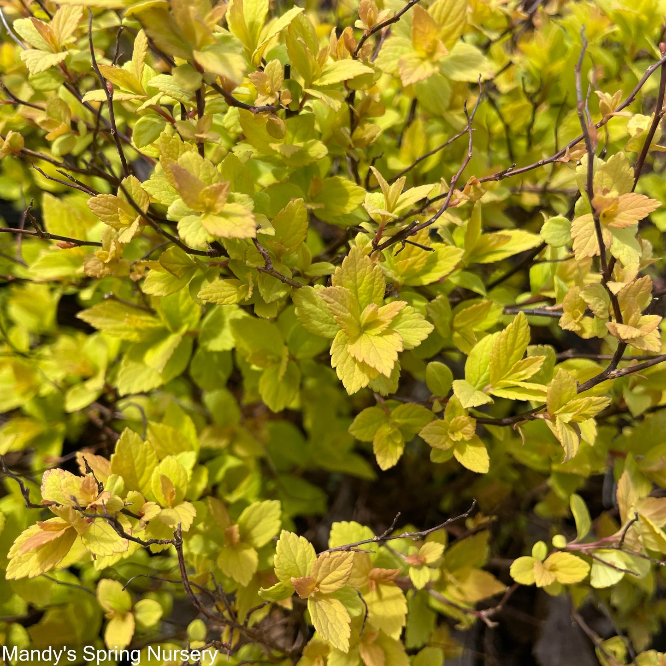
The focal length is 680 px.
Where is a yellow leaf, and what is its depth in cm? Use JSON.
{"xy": [509, 348], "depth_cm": 24.3}
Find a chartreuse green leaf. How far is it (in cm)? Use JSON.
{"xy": [580, 515], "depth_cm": 27.5}
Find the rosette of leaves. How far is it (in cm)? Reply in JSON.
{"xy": [362, 323], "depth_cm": 23.2}
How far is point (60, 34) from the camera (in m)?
0.253
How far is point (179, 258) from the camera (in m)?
0.241
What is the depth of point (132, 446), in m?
0.255
